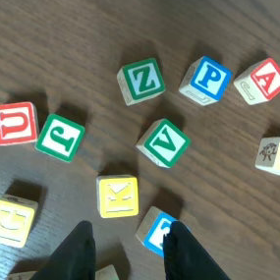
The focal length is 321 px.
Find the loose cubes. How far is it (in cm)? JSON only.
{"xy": [144, 82], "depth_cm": 26.2}
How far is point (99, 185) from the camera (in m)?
0.250
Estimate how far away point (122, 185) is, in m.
0.253
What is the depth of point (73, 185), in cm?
27.6
